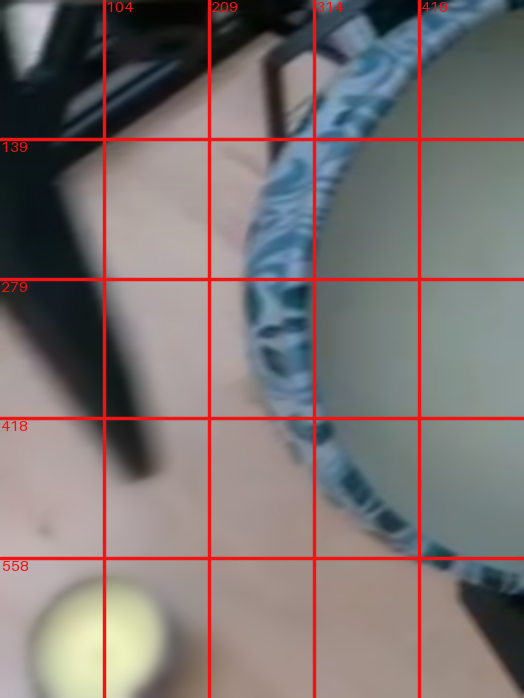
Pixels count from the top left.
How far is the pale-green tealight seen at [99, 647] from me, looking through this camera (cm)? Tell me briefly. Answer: Roughly 37.1 centimetres from the viewpoint.
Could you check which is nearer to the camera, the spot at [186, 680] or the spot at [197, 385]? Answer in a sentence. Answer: Pretty sure it's the spot at [186, 680].
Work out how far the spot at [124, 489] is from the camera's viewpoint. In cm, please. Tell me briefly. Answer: 45.2 centimetres from the camera.
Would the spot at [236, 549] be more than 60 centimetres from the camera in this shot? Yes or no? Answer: no
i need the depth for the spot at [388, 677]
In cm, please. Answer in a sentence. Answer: I'd say 38.1 centimetres.
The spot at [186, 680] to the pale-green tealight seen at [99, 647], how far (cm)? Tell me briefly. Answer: Roughly 4.5 centimetres.
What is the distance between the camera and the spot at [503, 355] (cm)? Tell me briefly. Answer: 8.5 centimetres or so.
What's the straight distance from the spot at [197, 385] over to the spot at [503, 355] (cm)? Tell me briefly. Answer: About 40.9 centimetres apart.
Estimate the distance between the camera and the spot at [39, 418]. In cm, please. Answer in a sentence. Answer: I'd say 48.3 centimetres.
